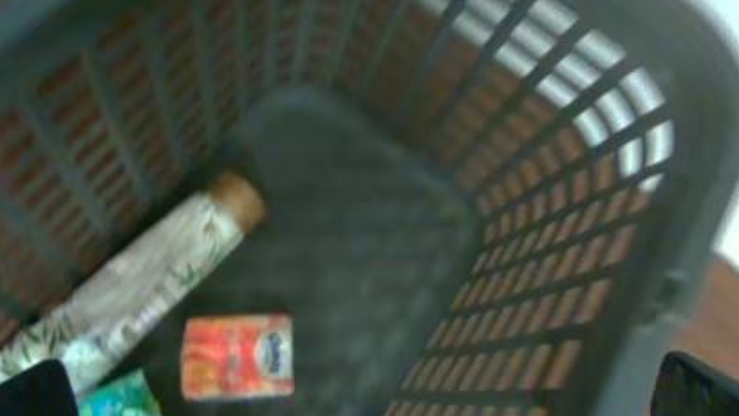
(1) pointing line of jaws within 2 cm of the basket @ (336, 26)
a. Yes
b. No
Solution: b.
